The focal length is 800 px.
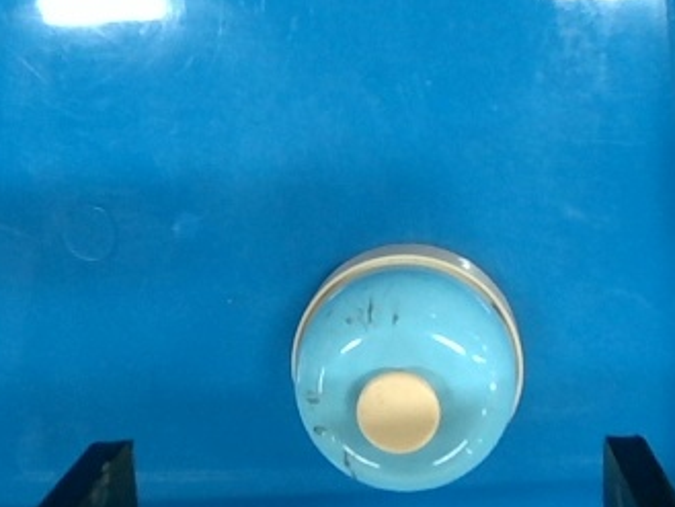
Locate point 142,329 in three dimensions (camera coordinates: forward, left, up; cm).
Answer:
(24.4, 5.6, -2.2)

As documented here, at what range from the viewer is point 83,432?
0.830 ft

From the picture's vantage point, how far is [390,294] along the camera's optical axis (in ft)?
0.665

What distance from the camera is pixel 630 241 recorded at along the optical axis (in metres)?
0.215

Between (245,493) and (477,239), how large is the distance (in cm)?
10.4

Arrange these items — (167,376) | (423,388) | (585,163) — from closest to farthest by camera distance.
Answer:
1. (423,388)
2. (585,163)
3. (167,376)

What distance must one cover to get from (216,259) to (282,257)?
1.9 centimetres

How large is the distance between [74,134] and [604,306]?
159 mm

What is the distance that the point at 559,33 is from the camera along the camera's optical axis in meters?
0.206

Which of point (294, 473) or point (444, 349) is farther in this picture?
point (294, 473)

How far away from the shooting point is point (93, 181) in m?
0.237

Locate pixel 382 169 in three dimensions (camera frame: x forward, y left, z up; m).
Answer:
(0.223, -0.013, 0.024)

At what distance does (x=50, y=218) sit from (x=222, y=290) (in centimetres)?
5.5

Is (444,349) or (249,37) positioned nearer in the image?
(444,349)

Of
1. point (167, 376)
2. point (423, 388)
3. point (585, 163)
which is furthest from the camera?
point (167, 376)

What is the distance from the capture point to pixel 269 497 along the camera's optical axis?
250mm

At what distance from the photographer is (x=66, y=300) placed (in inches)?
9.65

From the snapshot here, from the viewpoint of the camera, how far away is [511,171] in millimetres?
217

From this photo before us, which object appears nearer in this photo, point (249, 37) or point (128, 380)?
point (249, 37)

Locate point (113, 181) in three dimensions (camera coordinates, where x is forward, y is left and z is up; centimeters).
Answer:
(23.6, 6.4, 2.1)

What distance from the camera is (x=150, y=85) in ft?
0.748

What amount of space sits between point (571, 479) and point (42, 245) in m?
0.169

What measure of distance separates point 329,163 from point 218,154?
32mm
